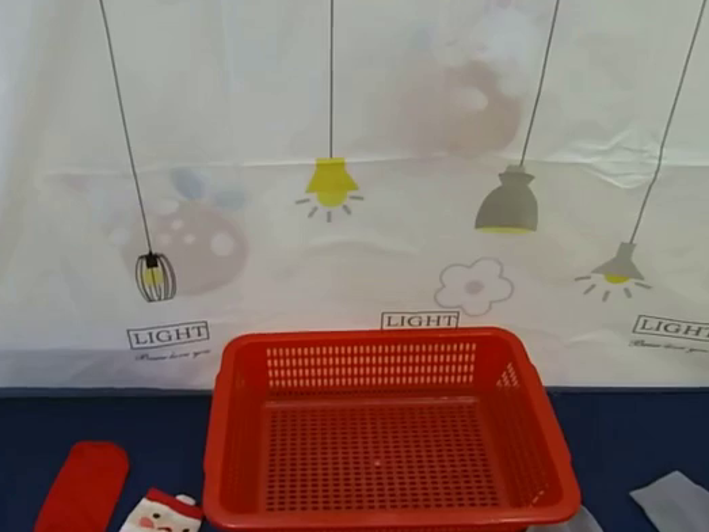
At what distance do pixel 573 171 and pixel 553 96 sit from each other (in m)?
0.092

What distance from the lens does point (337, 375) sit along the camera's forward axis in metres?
0.829

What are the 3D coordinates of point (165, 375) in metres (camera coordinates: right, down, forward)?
(-0.230, 0.147, 0.814)

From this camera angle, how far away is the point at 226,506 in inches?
24.69

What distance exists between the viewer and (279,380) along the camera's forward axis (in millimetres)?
827

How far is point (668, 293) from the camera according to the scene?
0.779m

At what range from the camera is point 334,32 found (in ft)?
1.899

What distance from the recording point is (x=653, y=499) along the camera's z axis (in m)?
0.738

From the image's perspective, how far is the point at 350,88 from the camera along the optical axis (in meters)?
0.615

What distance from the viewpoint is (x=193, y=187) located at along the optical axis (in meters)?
0.664

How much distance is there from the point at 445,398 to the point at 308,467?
19.1 cm

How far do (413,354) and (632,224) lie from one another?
0.293 metres

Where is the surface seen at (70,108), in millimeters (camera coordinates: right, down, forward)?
(-258, -159, 597)

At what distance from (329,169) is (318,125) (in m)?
0.054

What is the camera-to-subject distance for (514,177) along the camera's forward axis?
2.282ft

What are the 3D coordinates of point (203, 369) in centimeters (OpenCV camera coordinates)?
(-18.4, 13.8, 81.3)
